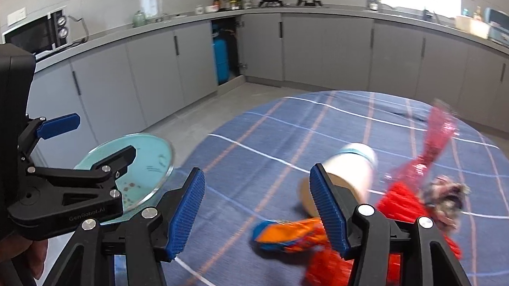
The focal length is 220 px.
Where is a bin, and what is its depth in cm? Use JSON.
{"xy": [151, 159], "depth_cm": 41.6}
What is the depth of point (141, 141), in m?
0.403
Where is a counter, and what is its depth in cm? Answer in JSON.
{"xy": [328, 48], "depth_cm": 170.9}
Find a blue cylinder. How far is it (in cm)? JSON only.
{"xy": [221, 58], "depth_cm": 206.5}
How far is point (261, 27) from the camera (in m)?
1.962
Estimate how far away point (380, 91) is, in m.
1.604
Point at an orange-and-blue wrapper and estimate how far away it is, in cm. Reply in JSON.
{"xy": [286, 236], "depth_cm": 16.0}
